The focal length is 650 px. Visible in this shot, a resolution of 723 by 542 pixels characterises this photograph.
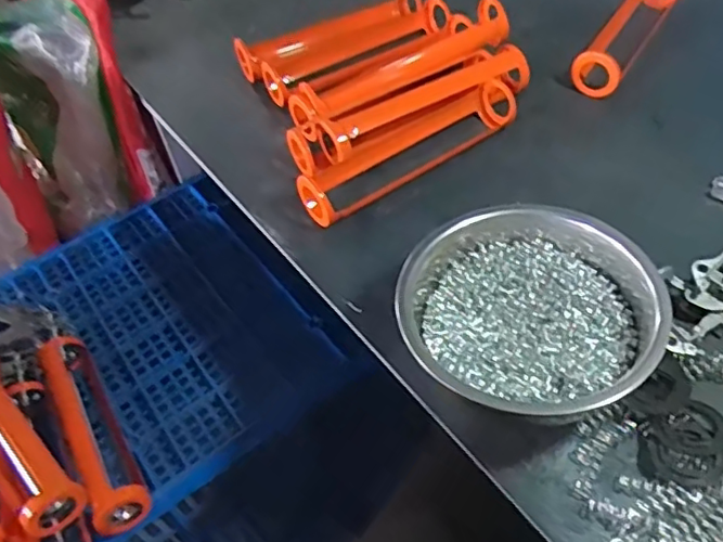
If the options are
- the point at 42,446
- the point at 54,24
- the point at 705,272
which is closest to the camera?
the point at 705,272

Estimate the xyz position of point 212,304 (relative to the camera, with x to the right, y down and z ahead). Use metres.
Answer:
(-0.190, 0.043, 0.848)

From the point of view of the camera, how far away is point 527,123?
70.7 centimetres

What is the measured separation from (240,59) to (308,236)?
0.301m

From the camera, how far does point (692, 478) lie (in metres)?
0.411

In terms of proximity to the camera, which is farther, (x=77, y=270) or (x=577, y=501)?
(x=77, y=270)

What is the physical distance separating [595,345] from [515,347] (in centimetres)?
5.8

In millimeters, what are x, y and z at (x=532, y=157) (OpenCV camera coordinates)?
(182, -120, 676)

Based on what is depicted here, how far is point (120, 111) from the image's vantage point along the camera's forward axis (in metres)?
0.912

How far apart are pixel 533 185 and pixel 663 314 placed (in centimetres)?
25.3

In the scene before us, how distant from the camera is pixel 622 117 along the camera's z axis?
2.263 ft

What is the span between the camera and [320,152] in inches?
27.33

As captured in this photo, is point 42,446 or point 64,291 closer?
point 42,446

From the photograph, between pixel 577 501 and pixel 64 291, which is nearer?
pixel 577 501

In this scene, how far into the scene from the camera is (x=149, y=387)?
0.782m

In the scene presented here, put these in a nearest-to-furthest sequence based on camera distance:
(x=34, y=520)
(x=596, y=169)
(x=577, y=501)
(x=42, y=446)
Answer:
(x=577, y=501) < (x=34, y=520) < (x=596, y=169) < (x=42, y=446)

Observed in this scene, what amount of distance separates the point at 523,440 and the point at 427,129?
0.365m

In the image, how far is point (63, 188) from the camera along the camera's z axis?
104.7 cm

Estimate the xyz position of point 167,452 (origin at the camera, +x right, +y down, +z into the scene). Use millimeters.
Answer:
(-210, 198, 719)

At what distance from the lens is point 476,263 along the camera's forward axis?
51.8 centimetres

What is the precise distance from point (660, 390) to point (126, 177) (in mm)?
819

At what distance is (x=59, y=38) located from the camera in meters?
0.872

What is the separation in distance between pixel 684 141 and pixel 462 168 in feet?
0.757
